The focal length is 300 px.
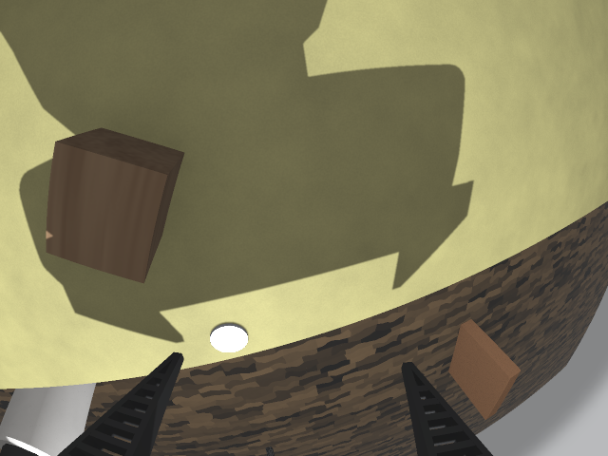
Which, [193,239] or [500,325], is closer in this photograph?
[193,239]

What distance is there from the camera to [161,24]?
0.082m

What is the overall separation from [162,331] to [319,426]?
6.556ft

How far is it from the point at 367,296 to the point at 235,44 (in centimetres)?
13.5

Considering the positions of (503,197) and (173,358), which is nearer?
(173,358)

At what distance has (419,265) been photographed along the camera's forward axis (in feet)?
0.516

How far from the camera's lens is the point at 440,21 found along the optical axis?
0.343 feet

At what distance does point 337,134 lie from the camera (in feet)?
0.383

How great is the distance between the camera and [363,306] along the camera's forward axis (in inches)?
6.25

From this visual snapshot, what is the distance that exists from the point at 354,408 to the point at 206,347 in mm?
1922

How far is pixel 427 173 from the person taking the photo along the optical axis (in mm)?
135

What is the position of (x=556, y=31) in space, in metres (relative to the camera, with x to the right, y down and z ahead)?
(0.167, -0.130, 0.118)

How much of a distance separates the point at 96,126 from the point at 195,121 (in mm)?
40

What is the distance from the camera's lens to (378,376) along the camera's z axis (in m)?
1.577

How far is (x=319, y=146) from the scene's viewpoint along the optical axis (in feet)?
0.384

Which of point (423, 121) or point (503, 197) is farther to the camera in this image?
point (503, 197)

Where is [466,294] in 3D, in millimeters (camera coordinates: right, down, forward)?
(912, 375, 1483)
